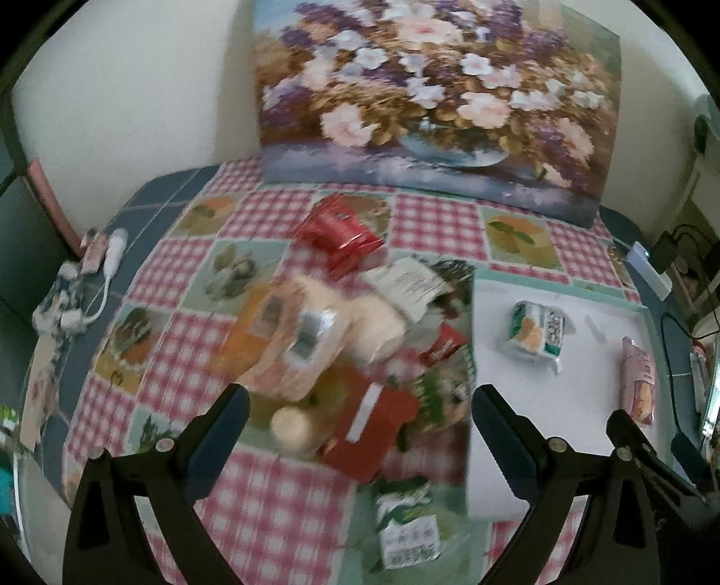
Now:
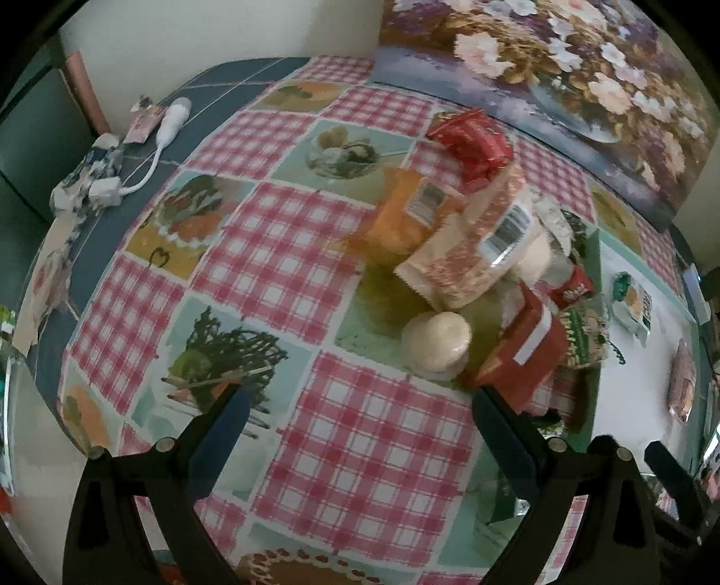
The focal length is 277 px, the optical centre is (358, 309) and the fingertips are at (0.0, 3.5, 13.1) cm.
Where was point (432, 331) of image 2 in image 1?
[271, 425]
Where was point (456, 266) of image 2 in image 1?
[275, 374]
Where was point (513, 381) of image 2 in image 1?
[350, 458]
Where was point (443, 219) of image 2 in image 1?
[274, 332]
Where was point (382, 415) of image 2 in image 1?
[263, 487]
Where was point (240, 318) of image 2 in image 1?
[169, 422]
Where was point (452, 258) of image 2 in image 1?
[274, 367]
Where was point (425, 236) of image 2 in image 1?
[264, 348]
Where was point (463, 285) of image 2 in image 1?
[282, 387]
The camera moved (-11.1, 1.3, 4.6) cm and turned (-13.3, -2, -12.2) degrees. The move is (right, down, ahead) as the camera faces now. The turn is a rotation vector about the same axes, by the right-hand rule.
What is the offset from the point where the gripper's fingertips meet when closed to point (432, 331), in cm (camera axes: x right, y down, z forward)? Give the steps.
In image 1: (271, 425)
Lens distortion: too large to triangulate
Depth by eye: about 15.5 cm
Right of the camera = (x - centre x) * depth / focal length = (432 - 358) * 15.5 / 277 = 4.1 cm
Down from the camera = (y - centre y) * depth / focal length = (331 - 309) * 15.5 / 277 = 1.2 cm
Offset = (right, down, depth) - fingertips = (4.1, 1.2, 15.5) - (0.0, 3.5, 13.1) = (4.1, -2.3, 2.4) cm
Between the fingers? no
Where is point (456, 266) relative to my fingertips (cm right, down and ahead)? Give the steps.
In image 1: (275, 374)
Lens distortion: small
Corrected for the turn = (275, 374) rotated by (13.3, 2, 12.2) degrees = (282, 291)
Disparity in x = 282 - 456 = -174 px
Pixels from centre = 282 - 358 = -76 px
Depth = (focal length * move right - pixels from centre * move ahead) / disparity = (277 * (-11.1) - (-76) * 4.6) / (-174) = (-3074.7 - (-349.6)) / (-174) = -2725.1 / (-174) = 15.7 cm
Right of the camera: about 5.8 cm
Down from the camera: about -2.6 cm
Offset = (right, down, depth) - fingertips = (5.8, -2.6, 15.7) - (0.0, 3.5, 13.1) = (5.8, -6.1, 2.6) cm
Between the fingers? no
